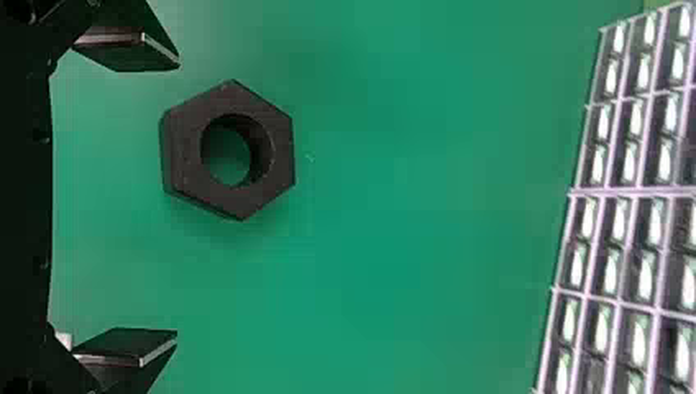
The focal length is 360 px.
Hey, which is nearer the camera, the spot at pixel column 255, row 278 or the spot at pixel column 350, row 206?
the spot at pixel column 255, row 278
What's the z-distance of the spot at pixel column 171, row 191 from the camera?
0.236 m
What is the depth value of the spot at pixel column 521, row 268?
0.523 m
